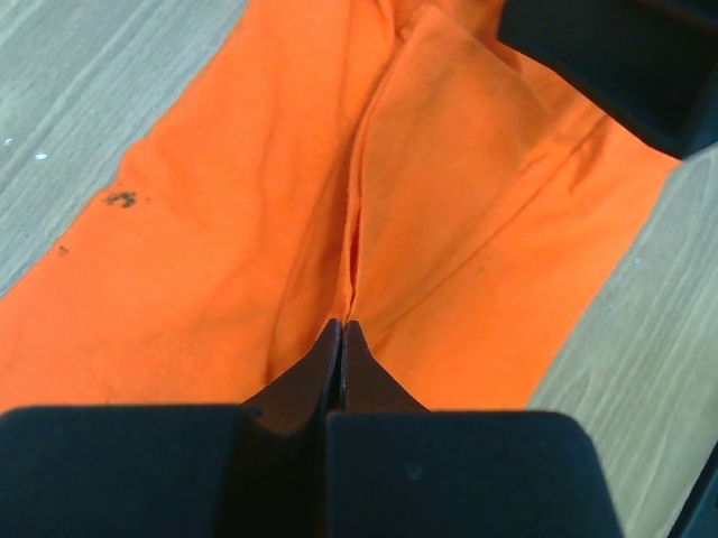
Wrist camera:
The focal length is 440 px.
Give the range difference of pixel (542,385) relative to pixel (48,181). I need it in metres.
around 0.069 m
depth of pixel (306,334) relative to pixel (537,44), how much more
I need it in metres.
around 0.051 m
How far is pixel (114,215) located from pixel (542,385)? I need it in metres.
around 0.213 m
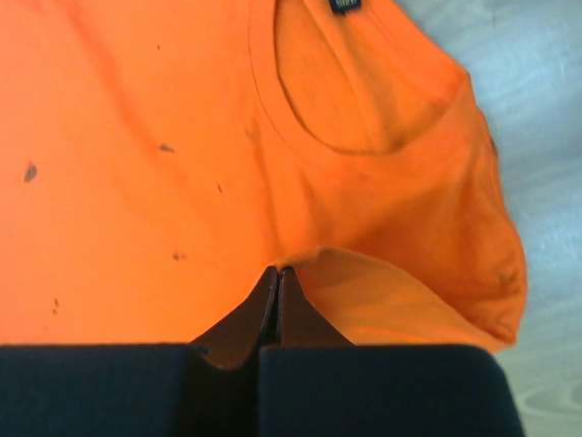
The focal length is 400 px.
Give the range difference of pixel (174,156) relative to pixel (408,403). I need it in metres.
around 0.249 m
How far is pixel (10,92) located from pixel (190,237)? I need it in metres.
around 0.197 m
